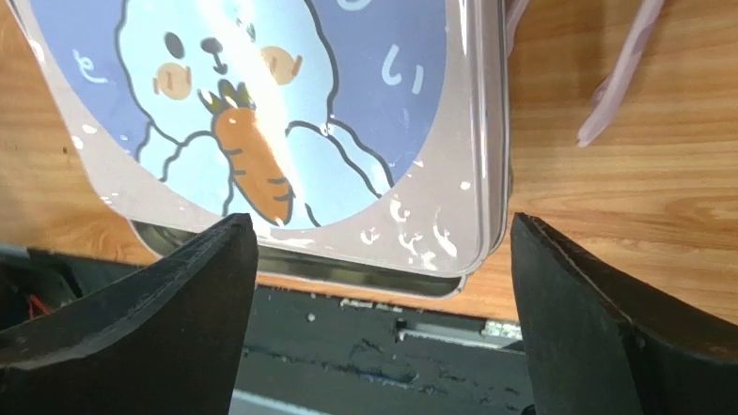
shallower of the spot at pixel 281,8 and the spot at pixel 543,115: The spot at pixel 281,8.
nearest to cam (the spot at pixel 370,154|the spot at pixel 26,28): The spot at pixel 370,154.
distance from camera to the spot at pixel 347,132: 195 mm.
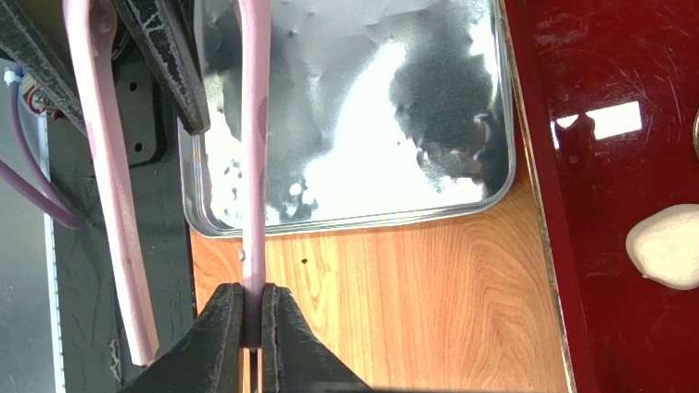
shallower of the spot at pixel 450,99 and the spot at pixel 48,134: The spot at pixel 450,99.
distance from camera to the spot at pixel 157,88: 372 mm.
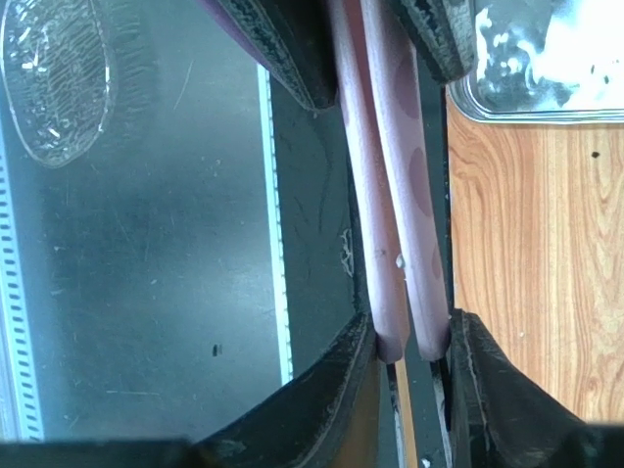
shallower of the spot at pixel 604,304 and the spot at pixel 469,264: The spot at pixel 604,304.
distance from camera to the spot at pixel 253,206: 414 mm.
